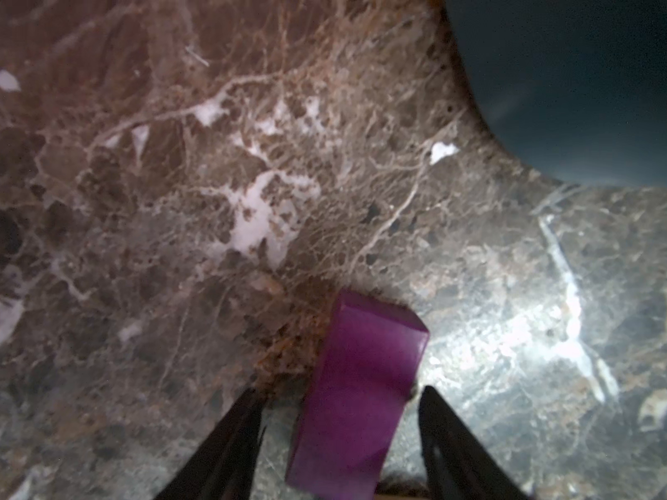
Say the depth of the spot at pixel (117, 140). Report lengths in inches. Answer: I'd estimate 3.5 inches.
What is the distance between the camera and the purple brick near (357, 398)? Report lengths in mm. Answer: The purple brick near (357, 398) sits about 86 millimetres away.
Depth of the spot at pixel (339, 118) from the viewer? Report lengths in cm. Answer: 8.8 centimetres, roughly.
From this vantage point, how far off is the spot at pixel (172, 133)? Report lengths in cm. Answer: The depth is 8.9 centimetres.
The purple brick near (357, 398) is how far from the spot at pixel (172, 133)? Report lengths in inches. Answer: Approximately 3.8 inches.
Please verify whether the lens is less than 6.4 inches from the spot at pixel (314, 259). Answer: yes
